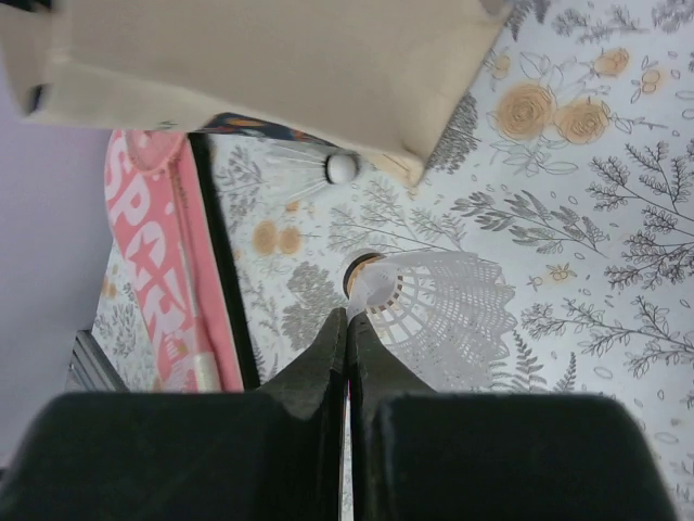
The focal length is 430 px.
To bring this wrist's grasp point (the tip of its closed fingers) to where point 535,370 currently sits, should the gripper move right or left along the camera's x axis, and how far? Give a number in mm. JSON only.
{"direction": "right", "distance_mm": 127}

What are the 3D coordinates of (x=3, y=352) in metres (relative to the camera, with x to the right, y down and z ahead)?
(-0.599, 0.150, 0.723)

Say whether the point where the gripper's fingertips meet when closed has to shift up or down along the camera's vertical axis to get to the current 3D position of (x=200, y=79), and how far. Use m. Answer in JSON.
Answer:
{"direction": "up", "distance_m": 0.110}

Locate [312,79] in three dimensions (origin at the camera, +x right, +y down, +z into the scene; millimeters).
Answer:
(-22, -108, 247)

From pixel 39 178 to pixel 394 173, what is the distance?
0.61 m

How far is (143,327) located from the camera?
2.104 ft

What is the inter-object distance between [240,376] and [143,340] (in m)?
0.26

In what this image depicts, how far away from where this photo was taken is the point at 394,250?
36.5cm

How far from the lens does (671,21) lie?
9.82 inches

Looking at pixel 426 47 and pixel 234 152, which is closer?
pixel 426 47

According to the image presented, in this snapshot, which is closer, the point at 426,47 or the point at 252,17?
the point at 252,17

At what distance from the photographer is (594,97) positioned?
27.2 centimetres

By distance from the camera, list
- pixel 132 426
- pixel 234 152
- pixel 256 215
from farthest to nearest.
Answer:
1. pixel 234 152
2. pixel 256 215
3. pixel 132 426

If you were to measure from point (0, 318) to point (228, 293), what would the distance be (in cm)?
49.5

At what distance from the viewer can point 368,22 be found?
0.25 metres

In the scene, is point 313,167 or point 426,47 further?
point 313,167

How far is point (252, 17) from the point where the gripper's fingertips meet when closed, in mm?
165

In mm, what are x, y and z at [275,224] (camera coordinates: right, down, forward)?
(-82, -44, 462)

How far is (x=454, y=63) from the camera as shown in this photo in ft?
1.03

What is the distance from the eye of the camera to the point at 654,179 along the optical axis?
9.86 inches

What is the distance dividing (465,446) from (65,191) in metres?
0.83

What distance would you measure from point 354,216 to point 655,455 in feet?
0.91

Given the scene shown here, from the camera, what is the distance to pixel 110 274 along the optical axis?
0.73 m

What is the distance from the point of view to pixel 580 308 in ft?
0.89

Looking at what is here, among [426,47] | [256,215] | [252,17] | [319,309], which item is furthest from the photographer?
[256,215]

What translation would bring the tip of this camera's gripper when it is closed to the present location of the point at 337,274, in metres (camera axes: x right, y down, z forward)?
(-0.011, -0.011, 0.253)

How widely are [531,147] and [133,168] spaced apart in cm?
57.9
